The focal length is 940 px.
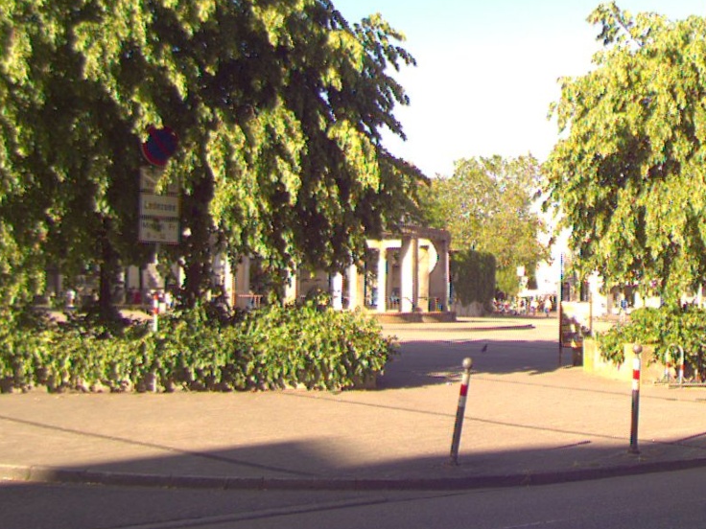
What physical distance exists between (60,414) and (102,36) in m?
4.65

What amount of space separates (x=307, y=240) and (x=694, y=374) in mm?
6788

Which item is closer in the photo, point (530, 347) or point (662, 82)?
point (662, 82)

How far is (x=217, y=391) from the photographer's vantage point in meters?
13.5

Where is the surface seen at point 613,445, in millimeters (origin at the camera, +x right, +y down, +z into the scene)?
(2626, 1761, 9236)

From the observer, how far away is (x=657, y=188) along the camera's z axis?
15.7 metres

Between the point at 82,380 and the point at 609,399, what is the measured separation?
7.44 metres

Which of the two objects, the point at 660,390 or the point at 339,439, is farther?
the point at 660,390

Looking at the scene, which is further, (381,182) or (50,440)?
(381,182)

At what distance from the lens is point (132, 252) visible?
50.0ft

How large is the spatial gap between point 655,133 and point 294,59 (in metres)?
5.92

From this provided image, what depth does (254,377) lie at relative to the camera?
14378mm

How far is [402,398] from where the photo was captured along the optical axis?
12.7 meters

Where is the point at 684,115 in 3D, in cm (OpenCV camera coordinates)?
(551, -240, 1514)

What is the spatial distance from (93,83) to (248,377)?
4.47 m

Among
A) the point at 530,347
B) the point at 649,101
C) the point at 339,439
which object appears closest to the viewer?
the point at 339,439

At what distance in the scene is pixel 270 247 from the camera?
14.6 metres

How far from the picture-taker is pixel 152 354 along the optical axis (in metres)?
13.8

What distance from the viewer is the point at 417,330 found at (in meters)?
27.1

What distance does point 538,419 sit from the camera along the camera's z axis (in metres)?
11.0

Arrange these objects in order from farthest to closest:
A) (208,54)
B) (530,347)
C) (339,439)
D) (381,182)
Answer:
(530,347)
(381,182)
(208,54)
(339,439)

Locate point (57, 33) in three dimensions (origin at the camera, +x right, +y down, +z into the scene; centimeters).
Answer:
(-392, -301, 1367)

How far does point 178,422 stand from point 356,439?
2191 mm
